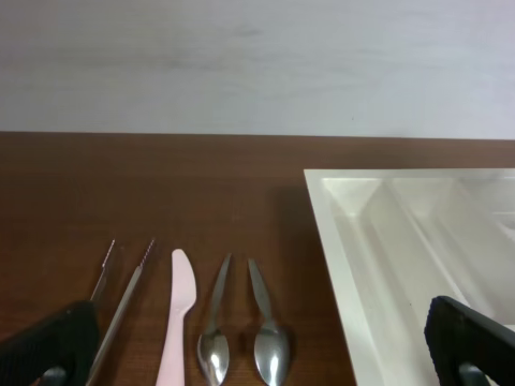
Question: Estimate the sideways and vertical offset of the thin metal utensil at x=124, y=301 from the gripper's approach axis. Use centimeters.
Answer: 12.3 centimeters to the left; 14.7 centimeters down

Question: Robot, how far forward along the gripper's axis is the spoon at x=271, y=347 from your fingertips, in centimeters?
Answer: Around 10.8 centimeters

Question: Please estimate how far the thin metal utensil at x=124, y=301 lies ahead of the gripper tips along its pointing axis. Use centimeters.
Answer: Around 16.1 centimeters

